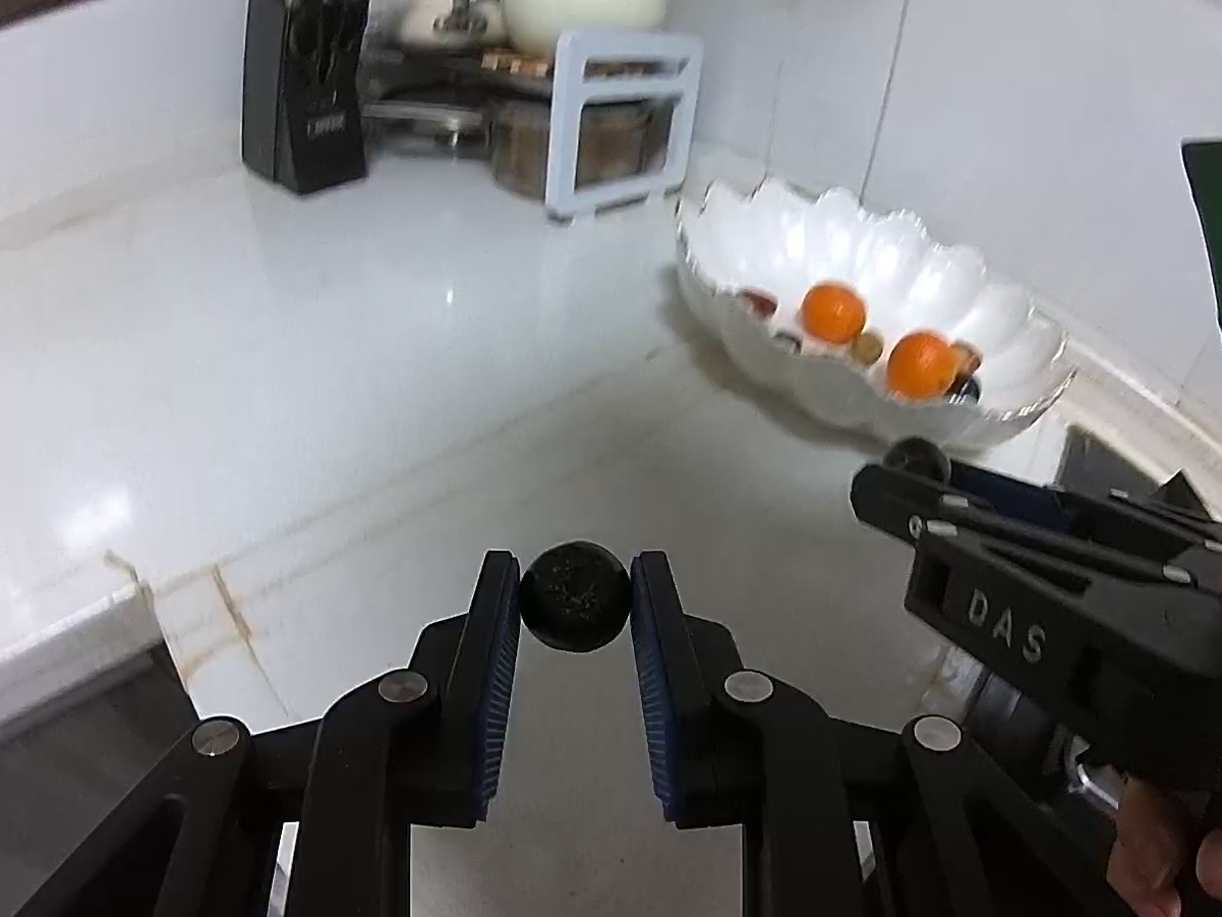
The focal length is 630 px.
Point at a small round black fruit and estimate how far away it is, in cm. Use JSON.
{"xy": [578, 588], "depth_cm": 11.4}
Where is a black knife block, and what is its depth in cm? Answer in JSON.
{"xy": [301, 119], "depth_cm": 51.8}
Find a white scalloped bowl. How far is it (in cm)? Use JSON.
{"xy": [775, 239], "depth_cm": 45.7}
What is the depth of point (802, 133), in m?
0.52
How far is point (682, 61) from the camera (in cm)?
52.3
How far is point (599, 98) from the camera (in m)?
0.47
